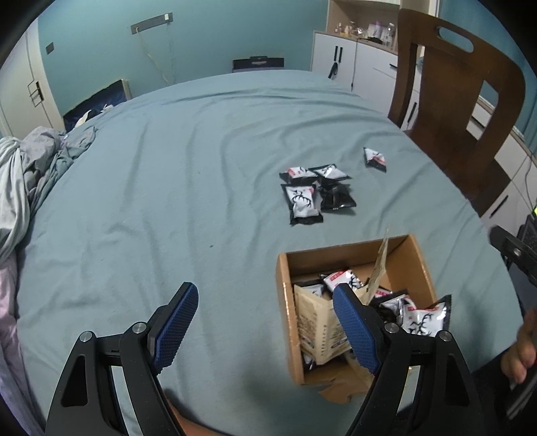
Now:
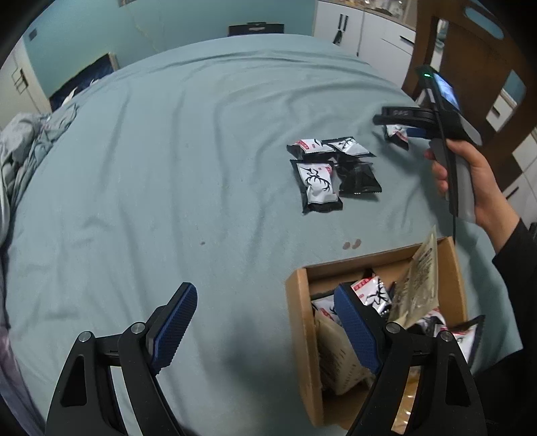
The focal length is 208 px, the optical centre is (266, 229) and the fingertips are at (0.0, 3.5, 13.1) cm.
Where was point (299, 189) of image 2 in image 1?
[288, 206]
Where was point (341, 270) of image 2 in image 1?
[321, 263]
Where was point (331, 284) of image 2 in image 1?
[313, 278]
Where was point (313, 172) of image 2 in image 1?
[298, 192]
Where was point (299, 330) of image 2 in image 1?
[284, 306]
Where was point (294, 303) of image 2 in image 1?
[280, 286]
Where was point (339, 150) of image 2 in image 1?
[321, 175]
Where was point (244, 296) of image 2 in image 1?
[244, 286]
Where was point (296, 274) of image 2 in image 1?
[279, 258]
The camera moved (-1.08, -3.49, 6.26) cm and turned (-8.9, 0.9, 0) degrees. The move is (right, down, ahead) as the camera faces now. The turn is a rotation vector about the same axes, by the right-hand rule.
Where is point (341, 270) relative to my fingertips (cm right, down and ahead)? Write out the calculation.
In image 1: (321, 263)
Lens distortion: small
Corrected for the turn = (321, 263) rotated by (8.9, -0.9, 0) degrees = (317, 230)
Shift in y = 230 - 270 = -40 px
Pixels from centre = 230 - 229 = 1 px
Depth = (focal length · move down - pixels from centre · move ahead) / shift = (208 · (-3.49) - 1 · 6.26) / (-40) = (-725.92 - 6.26) / (-40) = -732.18 / (-40) = 18.3 cm
Right of the camera ≈ 7.1 cm
Down from the camera ≈ 3.9 cm
From the fingertips = (right, down, depth) - fingertips = (7.1, 3.9, 18.3) - (0.0, 3.5, 13.1) = (7.1, 0.4, 5.2) cm
Between the fingers? no
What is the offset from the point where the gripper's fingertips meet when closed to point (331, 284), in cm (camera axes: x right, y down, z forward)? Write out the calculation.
In image 1: (313, 278)
Lens distortion: small
Corrected for the turn = (313, 278) rotated by (8.9, -0.9, 0) degrees = (308, 245)
Shift in y = 245 - 284 = -39 px
Pixels from centre = 245 - 229 = 16 px
Depth = (focal length · move down - pixels from centre · move ahead) / shift = (208 · (-3.49) - 16 · 6.26) / (-39) = (-725.92 - 100.16) / (-39) = -826.08 / (-39) = 21.2 cm
Right of the camera ≈ 7.0 cm
Down from the camera ≈ 6.0 cm
From the fingertips = (right, down, depth) - fingertips = (7.0, 6.0, 21.2) - (0.0, 3.5, 13.1) = (7.0, 2.5, 8.1) cm
Between the fingers? no
